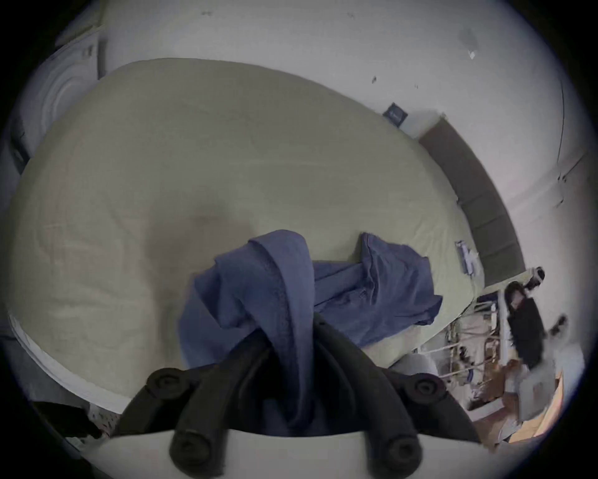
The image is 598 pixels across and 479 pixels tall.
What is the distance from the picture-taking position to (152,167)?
0.642ft

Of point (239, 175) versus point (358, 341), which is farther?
point (239, 175)

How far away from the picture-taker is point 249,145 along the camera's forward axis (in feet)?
0.94

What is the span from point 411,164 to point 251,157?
0.70 meters

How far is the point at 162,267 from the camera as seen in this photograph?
6.43 inches

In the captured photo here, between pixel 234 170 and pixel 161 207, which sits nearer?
pixel 161 207

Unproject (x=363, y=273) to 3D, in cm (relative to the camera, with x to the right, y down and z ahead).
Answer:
(9.7, 5.1, 25.5)

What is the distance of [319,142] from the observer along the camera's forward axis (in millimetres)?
380

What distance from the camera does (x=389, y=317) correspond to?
10.04 inches

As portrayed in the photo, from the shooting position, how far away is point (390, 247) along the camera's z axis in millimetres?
319

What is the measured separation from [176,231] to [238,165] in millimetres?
145

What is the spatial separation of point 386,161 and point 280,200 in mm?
444

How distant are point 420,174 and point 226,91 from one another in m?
0.80

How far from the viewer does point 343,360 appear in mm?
62

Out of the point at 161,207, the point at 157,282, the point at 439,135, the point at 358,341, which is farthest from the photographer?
the point at 439,135

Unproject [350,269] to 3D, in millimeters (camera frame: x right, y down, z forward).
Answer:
(74, 42, 246)

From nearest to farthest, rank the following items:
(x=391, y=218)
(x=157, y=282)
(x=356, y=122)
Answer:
1. (x=157, y=282)
2. (x=391, y=218)
3. (x=356, y=122)

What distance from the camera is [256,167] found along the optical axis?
0.892 ft

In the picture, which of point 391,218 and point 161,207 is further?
point 391,218

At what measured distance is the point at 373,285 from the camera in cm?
24.8

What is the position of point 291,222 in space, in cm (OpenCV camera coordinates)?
(-1.1, -2.5, 25.8)

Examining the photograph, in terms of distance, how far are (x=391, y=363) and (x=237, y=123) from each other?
21.76 inches

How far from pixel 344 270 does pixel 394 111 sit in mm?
1262
